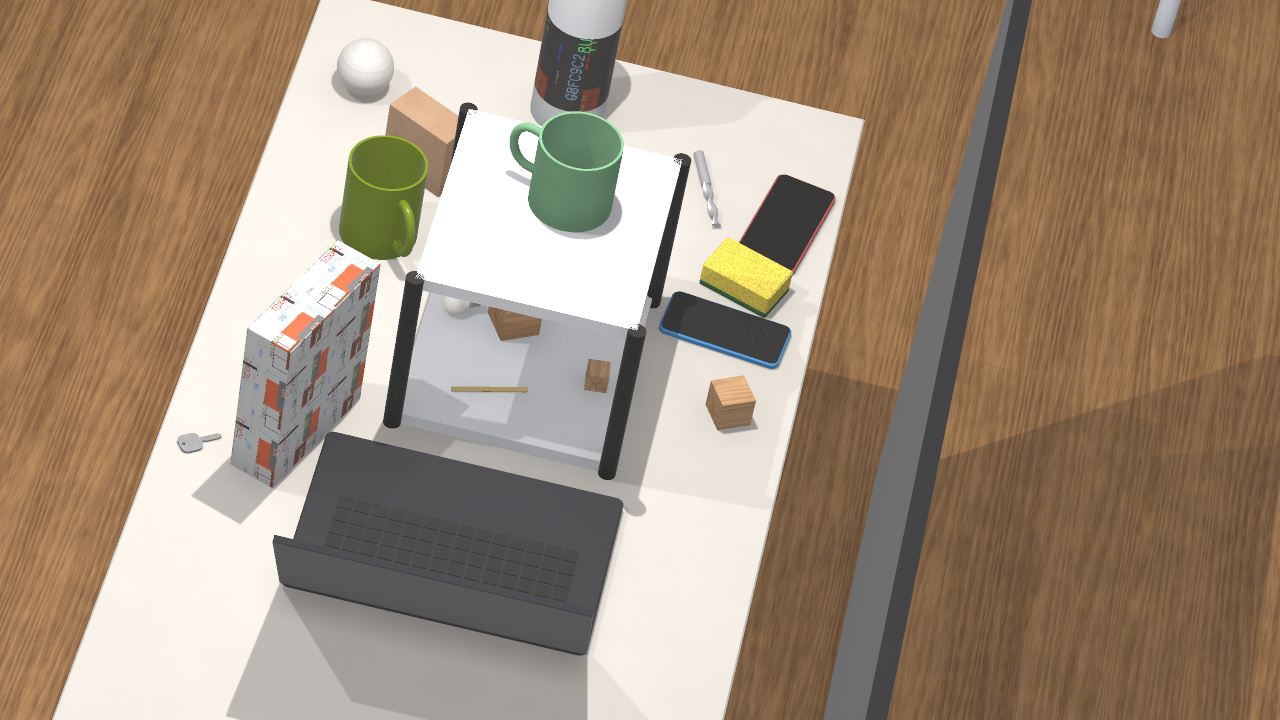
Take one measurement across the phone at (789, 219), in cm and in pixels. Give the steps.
Physical span: about 7.5 cm
Edges: (761, 203), (815, 235)
Span in the image = sqrt((815 - 761)^2 + (235 - 203)^2) = 63 px
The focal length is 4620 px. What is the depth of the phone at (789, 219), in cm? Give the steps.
Depth = focal length * physical span / span in the image = 4620 * 7.5 / 63 = 550.0 cm
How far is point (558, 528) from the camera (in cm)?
495.4
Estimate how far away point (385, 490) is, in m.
4.955
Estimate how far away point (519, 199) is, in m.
4.987
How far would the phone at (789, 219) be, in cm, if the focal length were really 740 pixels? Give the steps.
Depth = focal length * physical span / span in the image = 740 * 7.5 / 63 = 88.1 cm
